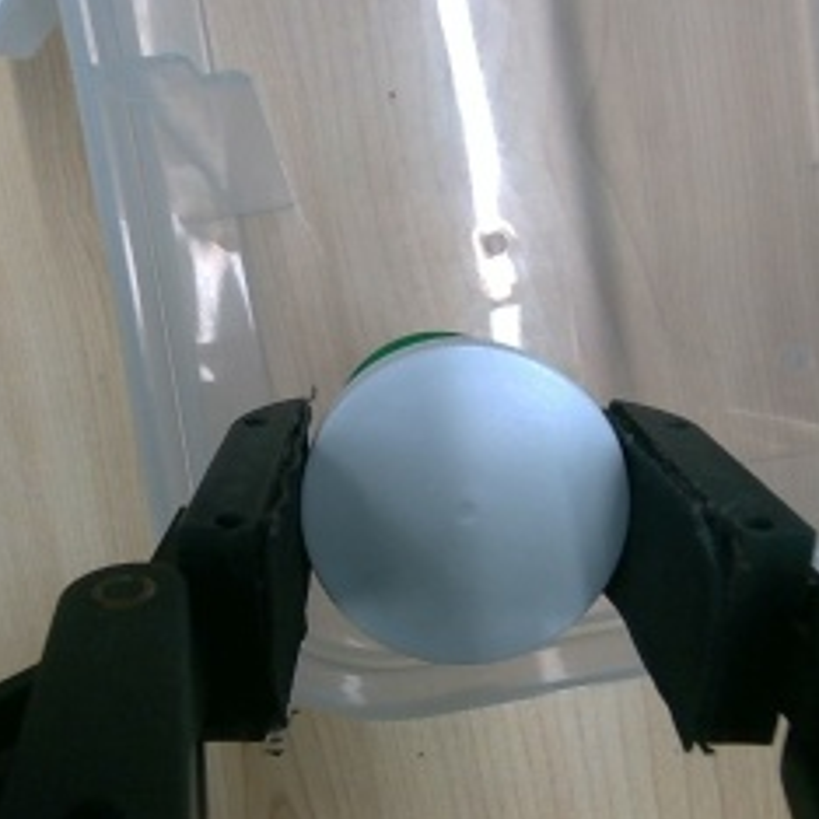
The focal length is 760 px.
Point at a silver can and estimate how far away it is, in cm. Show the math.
Location: (460, 505)
Edges: (414, 657), (516, 351)
Span in pixels = √((516 − 414)² + (657 − 351)²) = 323 px
Real span ≈ 3.9 cm
Depth = focal length × real span ÷ span in pixels = 760 × 3.9 ÷ 323 = 9.2 cm
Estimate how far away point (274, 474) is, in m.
0.085
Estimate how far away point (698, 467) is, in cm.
8.4
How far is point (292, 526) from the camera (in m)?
0.086
